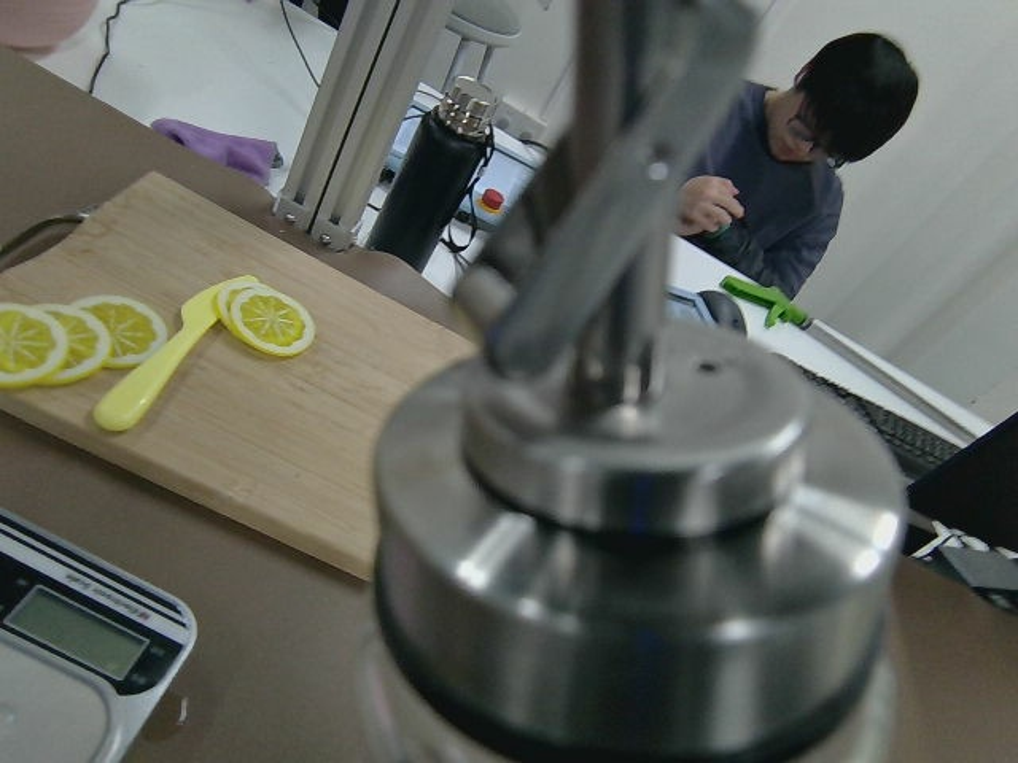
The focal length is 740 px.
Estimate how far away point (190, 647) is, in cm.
33.8
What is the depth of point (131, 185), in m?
0.54
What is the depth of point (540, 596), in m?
0.12
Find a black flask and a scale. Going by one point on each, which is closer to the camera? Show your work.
Black flask: pixel (450, 142), depth ~ 71.1 cm
Scale: pixel (97, 642), depth ~ 32.2 cm
Comparison: 32.2 < 71.1
Answer: scale
